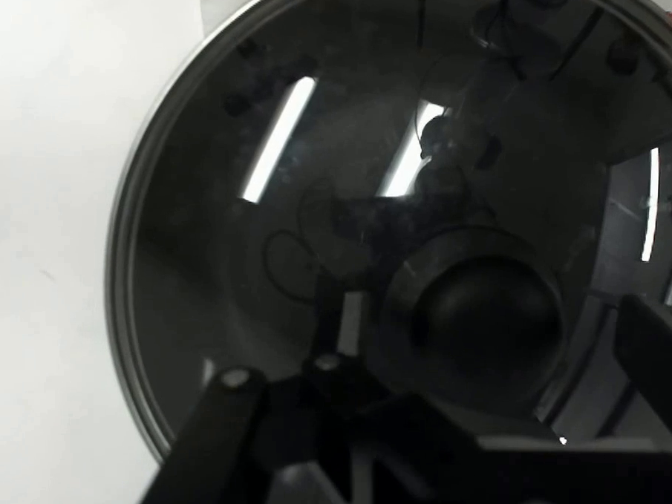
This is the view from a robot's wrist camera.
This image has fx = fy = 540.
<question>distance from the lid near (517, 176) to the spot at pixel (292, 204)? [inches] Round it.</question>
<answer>5in or so.</answer>
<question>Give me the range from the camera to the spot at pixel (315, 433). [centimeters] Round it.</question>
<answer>Around 11cm.</answer>
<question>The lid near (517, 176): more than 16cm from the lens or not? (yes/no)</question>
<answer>Yes</answer>
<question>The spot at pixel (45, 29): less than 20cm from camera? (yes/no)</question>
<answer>No</answer>
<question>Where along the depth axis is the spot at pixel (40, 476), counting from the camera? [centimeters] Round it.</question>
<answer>34cm from the camera.</answer>
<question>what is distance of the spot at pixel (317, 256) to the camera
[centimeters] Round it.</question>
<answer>30cm.</answer>
